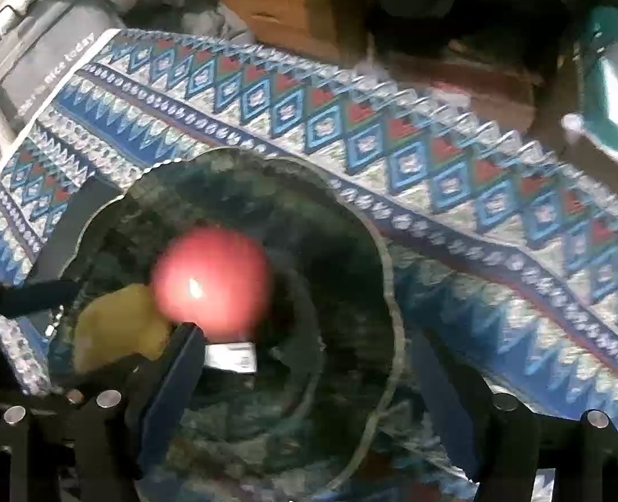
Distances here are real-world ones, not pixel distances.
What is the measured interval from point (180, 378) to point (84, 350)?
0.153 m

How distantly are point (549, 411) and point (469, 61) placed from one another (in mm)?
647

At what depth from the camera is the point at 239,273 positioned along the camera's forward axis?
189 mm

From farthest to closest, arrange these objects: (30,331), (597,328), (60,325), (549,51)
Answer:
1. (549,51)
2. (30,331)
3. (60,325)
4. (597,328)

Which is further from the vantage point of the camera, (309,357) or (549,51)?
(549,51)

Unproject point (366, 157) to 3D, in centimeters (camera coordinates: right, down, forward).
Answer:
(4.3, -6.9, 25.1)

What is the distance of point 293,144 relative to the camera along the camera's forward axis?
10.65 inches

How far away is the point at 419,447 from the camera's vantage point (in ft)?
0.535

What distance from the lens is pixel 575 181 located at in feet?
0.627

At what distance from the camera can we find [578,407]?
16.4 centimetres

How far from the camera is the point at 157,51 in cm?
32.6

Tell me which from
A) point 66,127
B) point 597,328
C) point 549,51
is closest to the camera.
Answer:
point 597,328

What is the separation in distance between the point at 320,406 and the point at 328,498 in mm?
61

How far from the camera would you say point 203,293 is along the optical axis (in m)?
0.182

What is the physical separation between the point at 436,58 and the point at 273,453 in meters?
0.683

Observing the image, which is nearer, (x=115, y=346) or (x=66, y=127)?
(x=115, y=346)

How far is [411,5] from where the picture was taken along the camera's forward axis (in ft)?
1.132

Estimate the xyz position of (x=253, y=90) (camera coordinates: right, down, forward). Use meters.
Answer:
(-0.049, -0.143, 0.286)

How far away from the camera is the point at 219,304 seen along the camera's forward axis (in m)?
0.183

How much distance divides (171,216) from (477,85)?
1.861 feet

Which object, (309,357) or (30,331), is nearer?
(309,357)

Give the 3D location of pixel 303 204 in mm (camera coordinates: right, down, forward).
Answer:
(-4, -33, 247)

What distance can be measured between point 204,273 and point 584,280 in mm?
242
